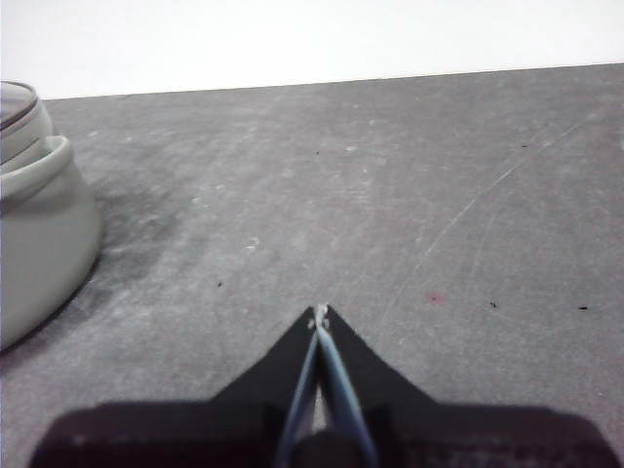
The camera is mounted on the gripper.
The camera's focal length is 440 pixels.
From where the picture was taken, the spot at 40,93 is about 873 millimetres away.
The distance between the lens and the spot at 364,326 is 282 millimetres.
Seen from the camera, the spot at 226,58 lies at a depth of 767 millimetres.
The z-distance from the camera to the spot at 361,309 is 295 millimetres.
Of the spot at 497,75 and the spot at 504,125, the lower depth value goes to the spot at 504,125.
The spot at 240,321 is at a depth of 299 millimetres.
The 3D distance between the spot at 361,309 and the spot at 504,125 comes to 338 millimetres.
